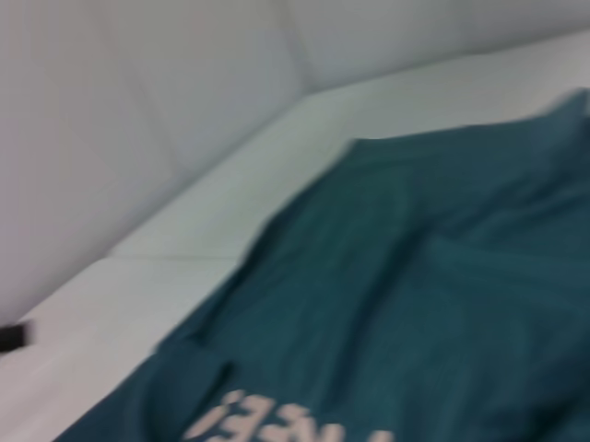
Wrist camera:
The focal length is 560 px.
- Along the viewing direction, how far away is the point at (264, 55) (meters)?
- 1.18 m
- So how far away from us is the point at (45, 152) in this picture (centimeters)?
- 89 cm
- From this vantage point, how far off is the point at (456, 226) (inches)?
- 21 in
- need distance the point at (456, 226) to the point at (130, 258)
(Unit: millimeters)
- 524 mm
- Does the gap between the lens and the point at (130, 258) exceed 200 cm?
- no
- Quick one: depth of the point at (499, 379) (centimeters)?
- 35 cm
